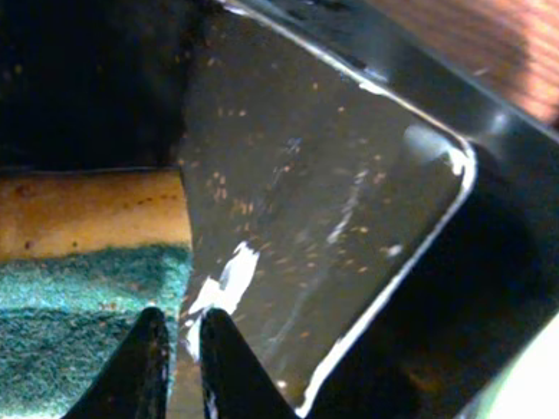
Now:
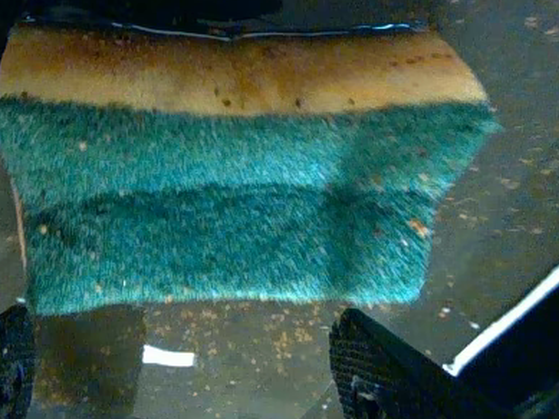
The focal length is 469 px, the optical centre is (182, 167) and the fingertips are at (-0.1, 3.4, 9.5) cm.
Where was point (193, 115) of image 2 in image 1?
out of view
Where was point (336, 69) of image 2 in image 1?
[74, 210]
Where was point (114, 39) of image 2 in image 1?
out of view
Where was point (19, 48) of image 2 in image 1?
out of view
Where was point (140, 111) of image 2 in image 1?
out of view
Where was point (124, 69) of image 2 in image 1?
out of view
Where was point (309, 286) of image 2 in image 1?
[59, 402]
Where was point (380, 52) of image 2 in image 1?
[119, 192]
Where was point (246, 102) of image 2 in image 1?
out of view
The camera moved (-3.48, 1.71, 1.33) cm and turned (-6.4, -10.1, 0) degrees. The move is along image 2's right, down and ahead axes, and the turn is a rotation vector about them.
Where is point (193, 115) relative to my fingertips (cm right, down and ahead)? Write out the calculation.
Same point in image 1: out of view, so can't triangulate
Depth by eye ≈ 8.4 cm
Right of the camera = (x - centre x) * depth / focal length = (193 - 182) * 8.4 / 469 = 0.2 cm
Down from the camera = (y - centre y) * depth / focal length = (115 - 167) * 8.4 / 469 = -0.9 cm
Offset = (right, down, depth) - fingertips = (0.2, -0.9, 8.4) - (-0.1, 3.4, 9.5) = (0.3, -4.3, -1.1) cm
Between the fingers? no
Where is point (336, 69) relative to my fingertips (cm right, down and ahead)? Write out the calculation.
Same point in image 1: (74, 210)
Lens distortion: small
With the camera's turn undone = (74, 210) rotated by (6.4, 10.1, 0) degrees = (159, 157)
Disparity in x = 159 - 336 = -177 px
Pixels from centre = 159 - 182 = -23 px
Depth = (focal length * move right - pixels from centre * move ahead) / disparity = (469 * (-3.48) - (-23) * 1.33) / (-177) = (-1632.12 - (-30.59)) / (-177) = -1601.53 / (-177) = 9.0 cm
Right of the camera = (x - centre x) * depth / focal length = (336 - 182) * 9.0 / 469 = 3.0 cm
Down from the camera = (y - centre y) * depth / focal length = (69 - 167) * 9.0 / 469 = -1.9 cm
Offset = (right, down, depth) - fingertips = (3.0, -1.9, 9.0) - (-0.1, 3.4, 9.5) = (3.1, -5.3, -0.5) cm
Between the fingers? no
